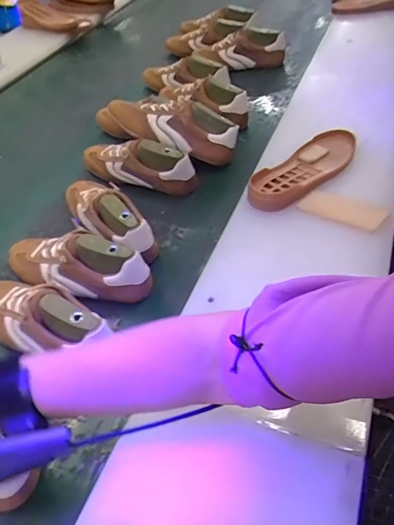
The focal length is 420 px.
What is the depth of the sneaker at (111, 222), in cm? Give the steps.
Edge pixels: (65, 193), (158, 246)
Real size across the line of sight ≈ 19.2 cm
Size in pixels = √((158 − 65)² + (246 − 193)²) = 107 px
Distance = focal length × real size ÷ size in pixels = 420 × 19.2 ÷ 107 = 75.4 cm
